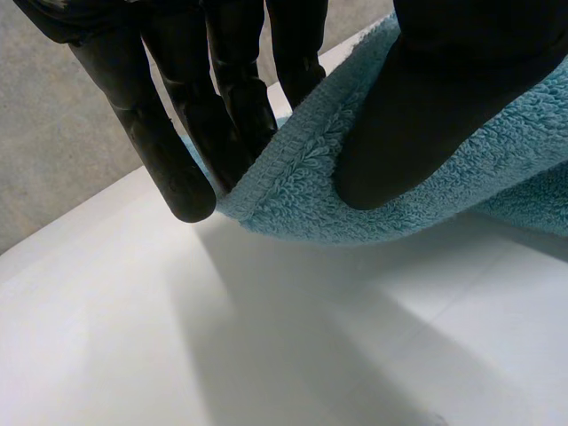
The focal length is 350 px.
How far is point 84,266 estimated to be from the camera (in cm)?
35.2

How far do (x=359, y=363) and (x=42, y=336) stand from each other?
259mm

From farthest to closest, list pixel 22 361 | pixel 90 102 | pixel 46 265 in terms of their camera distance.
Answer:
1. pixel 90 102
2. pixel 46 265
3. pixel 22 361

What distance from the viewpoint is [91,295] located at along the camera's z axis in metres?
0.297

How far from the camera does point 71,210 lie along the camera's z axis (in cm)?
55.1

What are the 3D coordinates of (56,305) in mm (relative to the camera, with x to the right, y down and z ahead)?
(-203, 80, 307)

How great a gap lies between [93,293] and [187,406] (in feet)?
0.572

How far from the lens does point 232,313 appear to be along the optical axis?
0.685ft

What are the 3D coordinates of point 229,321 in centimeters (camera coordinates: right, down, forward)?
(-3.3, 6.2, 20.4)

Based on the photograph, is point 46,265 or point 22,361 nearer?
point 22,361

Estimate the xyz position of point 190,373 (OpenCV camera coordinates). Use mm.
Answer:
(-51, 84, 185)

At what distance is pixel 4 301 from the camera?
1.207ft

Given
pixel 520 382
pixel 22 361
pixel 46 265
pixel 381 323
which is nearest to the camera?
pixel 520 382

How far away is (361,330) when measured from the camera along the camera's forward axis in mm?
163

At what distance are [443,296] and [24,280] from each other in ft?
1.430

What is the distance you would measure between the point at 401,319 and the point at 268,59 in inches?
22.74

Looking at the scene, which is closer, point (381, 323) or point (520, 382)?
point (520, 382)

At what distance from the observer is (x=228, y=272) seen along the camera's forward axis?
0.795ft

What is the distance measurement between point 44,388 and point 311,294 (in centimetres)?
18.5

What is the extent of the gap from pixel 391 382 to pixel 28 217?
0.592 m

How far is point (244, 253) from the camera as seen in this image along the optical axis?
253 mm

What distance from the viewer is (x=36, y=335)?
280 millimetres

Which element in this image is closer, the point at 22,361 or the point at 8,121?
the point at 22,361
